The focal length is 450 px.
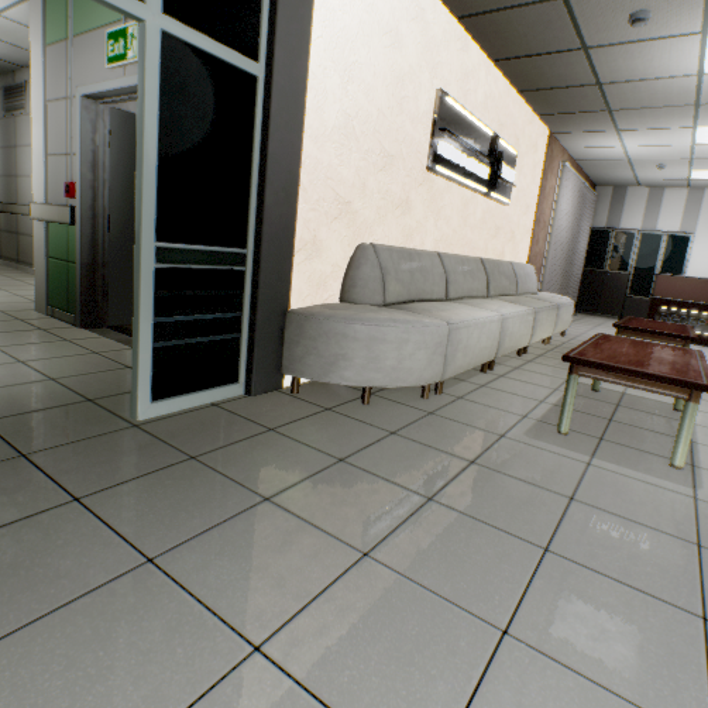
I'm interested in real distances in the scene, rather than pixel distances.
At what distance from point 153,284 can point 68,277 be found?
2.76 m

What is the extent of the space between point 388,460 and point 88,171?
386 centimetres

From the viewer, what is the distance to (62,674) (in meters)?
1.13

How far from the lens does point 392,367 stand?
3.05 m

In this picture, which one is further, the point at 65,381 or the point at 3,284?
the point at 3,284

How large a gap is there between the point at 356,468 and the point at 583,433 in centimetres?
171

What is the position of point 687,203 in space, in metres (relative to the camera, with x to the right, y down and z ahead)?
(7.90, -3.57, 10.19)

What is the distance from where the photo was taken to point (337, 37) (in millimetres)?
2975

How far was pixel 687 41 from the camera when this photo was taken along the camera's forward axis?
395cm

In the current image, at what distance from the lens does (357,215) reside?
3587 mm

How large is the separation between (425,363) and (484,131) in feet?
11.2

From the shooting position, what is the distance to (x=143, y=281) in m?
2.36

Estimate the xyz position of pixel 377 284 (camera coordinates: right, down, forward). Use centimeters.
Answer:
(19, -56, 355)

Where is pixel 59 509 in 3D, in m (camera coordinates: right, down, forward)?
(-1.07, 0.56, 1.73)

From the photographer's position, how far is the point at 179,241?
250 centimetres

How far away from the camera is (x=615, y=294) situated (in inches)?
428

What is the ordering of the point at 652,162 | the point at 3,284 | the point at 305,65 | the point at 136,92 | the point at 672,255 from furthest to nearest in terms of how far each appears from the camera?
1. the point at 672,255
2. the point at 652,162
3. the point at 3,284
4. the point at 136,92
5. the point at 305,65

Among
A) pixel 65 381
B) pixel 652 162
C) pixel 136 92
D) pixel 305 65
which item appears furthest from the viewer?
pixel 652 162

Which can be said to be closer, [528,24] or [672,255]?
[528,24]

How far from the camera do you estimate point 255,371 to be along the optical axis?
10.00 feet

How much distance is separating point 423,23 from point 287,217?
92.8 inches

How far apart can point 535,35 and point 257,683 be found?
537 centimetres

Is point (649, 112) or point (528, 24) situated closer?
point (528, 24)
